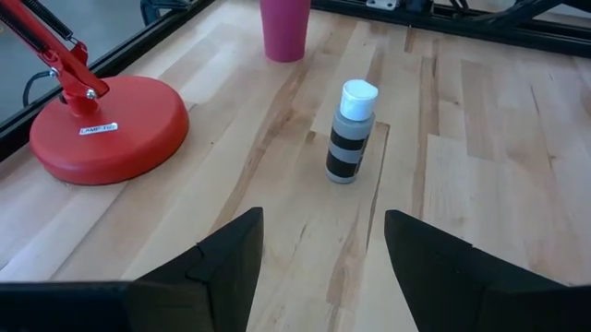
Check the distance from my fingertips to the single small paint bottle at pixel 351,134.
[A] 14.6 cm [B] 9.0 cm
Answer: [A] 14.6 cm
